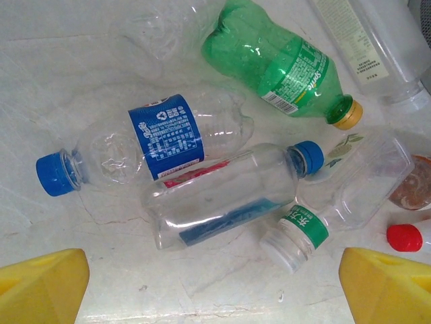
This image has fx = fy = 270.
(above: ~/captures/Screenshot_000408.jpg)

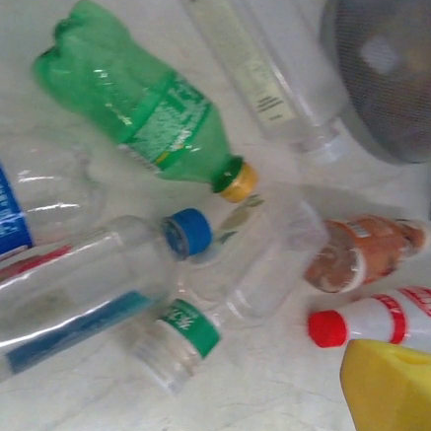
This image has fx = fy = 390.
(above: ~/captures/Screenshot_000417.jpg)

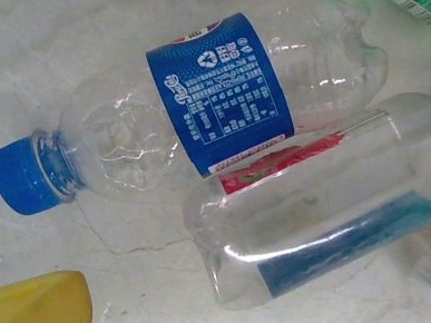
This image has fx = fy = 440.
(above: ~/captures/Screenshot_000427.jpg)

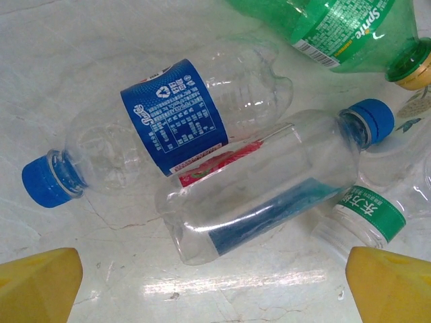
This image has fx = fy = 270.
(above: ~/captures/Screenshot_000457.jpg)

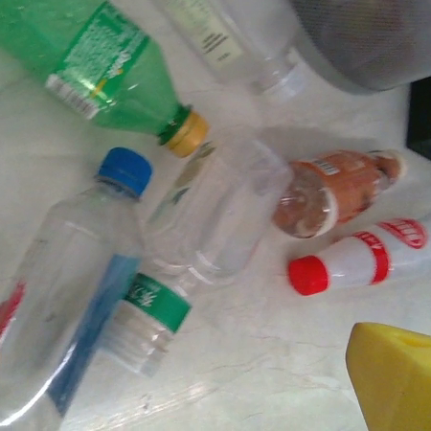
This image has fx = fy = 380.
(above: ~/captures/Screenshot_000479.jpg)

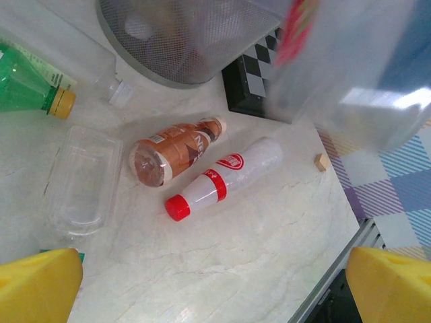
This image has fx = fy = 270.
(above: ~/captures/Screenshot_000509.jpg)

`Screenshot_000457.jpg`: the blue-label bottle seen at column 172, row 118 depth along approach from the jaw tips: 6.0 centimetres
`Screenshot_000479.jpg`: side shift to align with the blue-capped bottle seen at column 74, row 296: Left 4.8 centimetres
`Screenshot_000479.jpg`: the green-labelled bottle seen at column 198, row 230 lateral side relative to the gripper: Right
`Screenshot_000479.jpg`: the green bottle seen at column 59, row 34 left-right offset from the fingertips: Left 5.5 centimetres
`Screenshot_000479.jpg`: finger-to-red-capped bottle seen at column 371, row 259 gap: 26.6 centimetres
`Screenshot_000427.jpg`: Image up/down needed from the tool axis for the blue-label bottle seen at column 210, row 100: Up
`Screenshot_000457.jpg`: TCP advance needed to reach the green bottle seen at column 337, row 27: 10.3 centimetres
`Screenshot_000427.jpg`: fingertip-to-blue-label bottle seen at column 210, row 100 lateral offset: Left 2.6 centimetres
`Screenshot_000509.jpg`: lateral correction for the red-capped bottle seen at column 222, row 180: Right
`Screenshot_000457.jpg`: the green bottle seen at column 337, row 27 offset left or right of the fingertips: Right 7.2 centimetres
